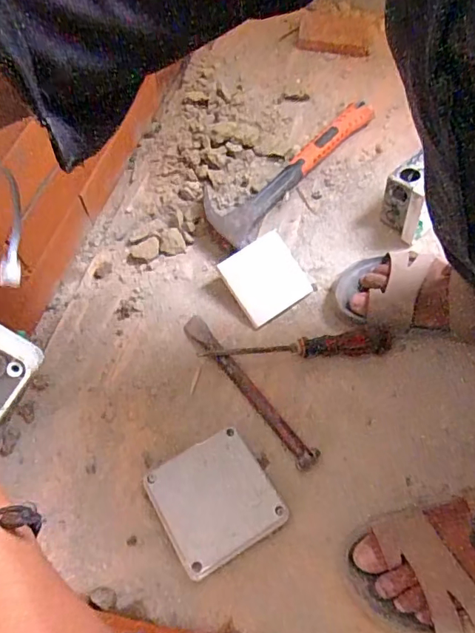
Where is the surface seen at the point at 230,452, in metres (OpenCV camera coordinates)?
(-0.007, 0.137, 0.481)

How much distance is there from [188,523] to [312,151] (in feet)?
1.564

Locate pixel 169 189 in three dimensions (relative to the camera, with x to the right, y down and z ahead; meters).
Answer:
(-0.089, -0.168, 0.633)

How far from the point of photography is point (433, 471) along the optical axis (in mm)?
499

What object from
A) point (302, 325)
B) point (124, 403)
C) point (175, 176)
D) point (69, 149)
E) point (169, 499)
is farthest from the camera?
point (175, 176)

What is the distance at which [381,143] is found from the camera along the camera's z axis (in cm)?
69.6

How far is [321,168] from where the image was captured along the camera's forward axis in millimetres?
658

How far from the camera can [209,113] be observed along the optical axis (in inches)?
26.63

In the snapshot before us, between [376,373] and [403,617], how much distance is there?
235mm

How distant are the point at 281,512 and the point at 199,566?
0.087m

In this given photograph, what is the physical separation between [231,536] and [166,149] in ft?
1.608

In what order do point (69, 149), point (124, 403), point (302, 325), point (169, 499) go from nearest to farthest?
point (69, 149) < point (169, 499) < point (124, 403) < point (302, 325)

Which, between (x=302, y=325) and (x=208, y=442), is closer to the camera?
(x=208, y=442)

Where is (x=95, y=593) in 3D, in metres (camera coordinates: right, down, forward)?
(-0.129, 0.252, 0.435)

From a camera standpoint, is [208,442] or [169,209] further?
[169,209]

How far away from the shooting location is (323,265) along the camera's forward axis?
0.601 m

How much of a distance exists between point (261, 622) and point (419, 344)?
1.078ft

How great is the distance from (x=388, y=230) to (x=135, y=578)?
0.494 meters

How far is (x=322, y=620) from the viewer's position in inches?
17.23

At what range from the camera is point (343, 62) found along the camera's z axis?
2.515ft

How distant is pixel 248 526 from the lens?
443 mm

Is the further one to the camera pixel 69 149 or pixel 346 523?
pixel 346 523

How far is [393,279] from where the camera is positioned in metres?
0.546
